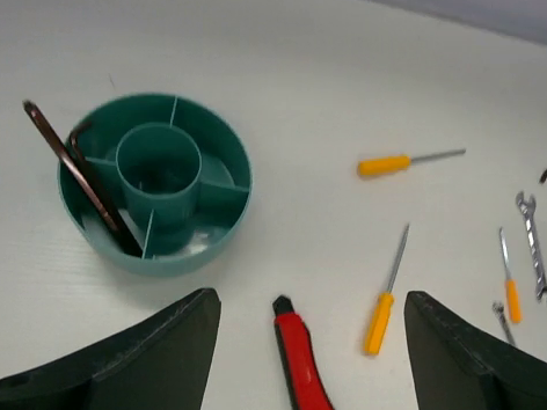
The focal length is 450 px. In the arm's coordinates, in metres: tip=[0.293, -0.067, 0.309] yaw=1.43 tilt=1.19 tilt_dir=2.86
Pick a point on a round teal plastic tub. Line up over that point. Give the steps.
Round teal plastic tub: pixel (172, 165)
Going straight down, the gripper lands at: (218, 351)
Gap right in the picture ≈ -0.057 m
Gap up in the picture ≈ 0.151 m
Picture right, in the arm's axes = (cos(yaw), sin(yaw)) = (cos(1.43), sin(1.43)) = (0.140, 0.990)
Picture up, in the arm's axes = (-sin(yaw), cos(yaw)) = (-0.990, 0.140)
Move = gap right × picture right + gap up × picture up = -0.057 × (0.140, 0.990) + 0.151 × (-0.990, 0.140) = (-0.157, -0.035) m
New position = tip + move = (0.293, -0.067) + (-0.157, -0.035) = (0.136, -0.102) m
Length of the move = √((-0.157)² + (-0.035)²) = 0.161 m
Already lined up (within 0.02 m)? 0.161 ≥ 0.02, so no
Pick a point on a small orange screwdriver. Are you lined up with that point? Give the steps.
Small orange screwdriver: pixel (374, 167)
Going straight down, the gripper lands at: (218, 351)
Gap right in the picture ≈ 0.157 m
Gap up in the picture ≈ 0.206 m
Picture right, in the arm's axes = (cos(yaw), sin(yaw)) = (cos(1.43), sin(1.43)) = (0.140, 0.990)
Picture up, in the arm's axes = (-sin(yaw), cos(yaw)) = (-0.990, 0.140)
Move = gap right × picture right + gap up × picture up = 0.157 × (0.140, 0.990) + 0.206 × (-0.990, 0.140) = (-0.182, 0.184) m
New position = tip + move = (0.293, -0.067) + (-0.182, 0.184) = (0.111, 0.117) m
Length of the move = √((-0.182)² + 0.184²) = 0.259 m
Lined up (within 0.02 m)? 0.259 ≥ 0.02, so no
